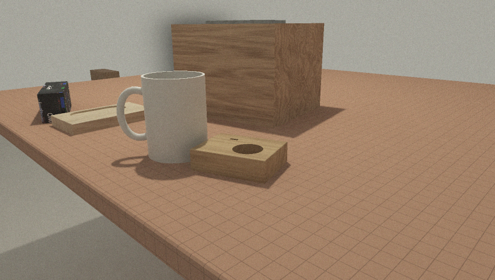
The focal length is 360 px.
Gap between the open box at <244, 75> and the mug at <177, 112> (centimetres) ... 14 cm
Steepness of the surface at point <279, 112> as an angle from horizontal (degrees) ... 90°
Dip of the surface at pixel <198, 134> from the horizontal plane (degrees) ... 90°
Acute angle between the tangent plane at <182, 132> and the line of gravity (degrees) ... 0°
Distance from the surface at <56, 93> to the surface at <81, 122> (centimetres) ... 11 cm
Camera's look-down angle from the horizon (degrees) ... 18°
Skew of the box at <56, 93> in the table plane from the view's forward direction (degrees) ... 22°
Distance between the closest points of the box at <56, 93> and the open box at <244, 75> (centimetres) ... 21 cm
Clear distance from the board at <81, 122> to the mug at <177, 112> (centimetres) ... 15 cm
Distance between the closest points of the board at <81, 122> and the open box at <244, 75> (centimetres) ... 6 cm
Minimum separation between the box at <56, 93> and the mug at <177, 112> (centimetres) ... 25 cm
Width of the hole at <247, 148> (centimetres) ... 4 cm
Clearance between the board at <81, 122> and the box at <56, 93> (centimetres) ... 1 cm
